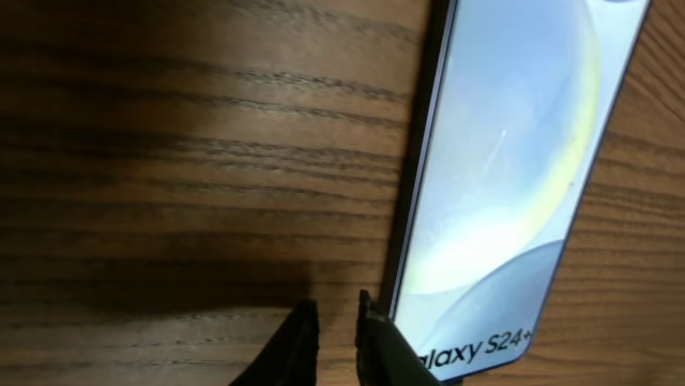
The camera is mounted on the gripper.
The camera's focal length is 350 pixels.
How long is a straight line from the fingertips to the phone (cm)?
8.7

